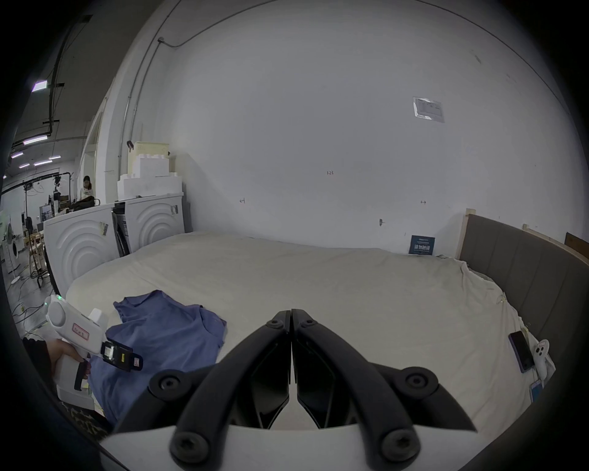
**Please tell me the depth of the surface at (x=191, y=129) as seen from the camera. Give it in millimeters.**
1279 mm

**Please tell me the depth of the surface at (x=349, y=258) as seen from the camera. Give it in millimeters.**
874 mm

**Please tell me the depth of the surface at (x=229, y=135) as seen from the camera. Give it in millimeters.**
1173 mm

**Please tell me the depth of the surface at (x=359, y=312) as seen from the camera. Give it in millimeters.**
466 mm

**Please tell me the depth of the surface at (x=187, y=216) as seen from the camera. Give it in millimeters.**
1511 mm

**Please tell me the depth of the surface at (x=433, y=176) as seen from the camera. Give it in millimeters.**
815 mm

